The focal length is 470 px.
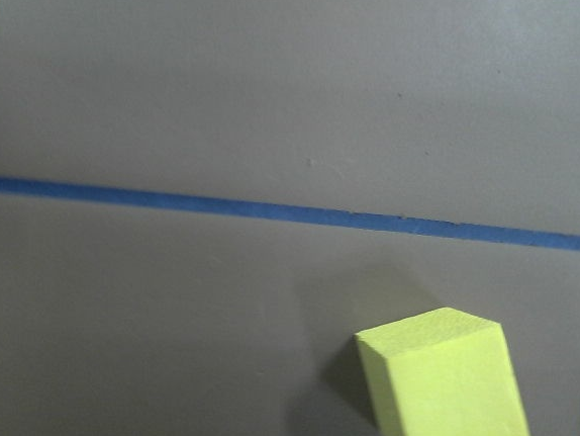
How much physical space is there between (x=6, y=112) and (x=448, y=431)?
0.955ft

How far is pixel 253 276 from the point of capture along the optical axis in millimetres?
280

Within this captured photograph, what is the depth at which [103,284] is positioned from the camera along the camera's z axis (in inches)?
10.62

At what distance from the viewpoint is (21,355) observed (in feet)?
0.86

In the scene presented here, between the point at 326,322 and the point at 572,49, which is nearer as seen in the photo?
the point at 326,322

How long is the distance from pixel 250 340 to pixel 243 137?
0.12 metres

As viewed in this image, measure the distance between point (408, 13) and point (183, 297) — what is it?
225 mm

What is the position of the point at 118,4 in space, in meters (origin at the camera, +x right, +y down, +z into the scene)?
(-0.103, -0.128, 0.280)

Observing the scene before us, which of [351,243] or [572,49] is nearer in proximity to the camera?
[351,243]

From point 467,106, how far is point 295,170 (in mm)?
117

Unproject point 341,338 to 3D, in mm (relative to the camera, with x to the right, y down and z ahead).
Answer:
(31, 73, 284)

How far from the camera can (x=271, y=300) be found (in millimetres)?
280

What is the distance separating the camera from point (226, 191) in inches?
11.06

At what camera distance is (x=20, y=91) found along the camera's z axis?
27.1cm

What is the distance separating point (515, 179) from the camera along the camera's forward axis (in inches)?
11.87

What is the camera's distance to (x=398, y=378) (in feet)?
0.72

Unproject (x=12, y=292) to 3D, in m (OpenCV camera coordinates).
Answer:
(-0.158, 0.043, 0.264)

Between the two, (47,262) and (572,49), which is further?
(572,49)

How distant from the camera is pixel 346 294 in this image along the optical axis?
0.28 metres

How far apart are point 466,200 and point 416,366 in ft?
0.40

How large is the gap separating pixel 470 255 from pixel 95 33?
10.40 inches
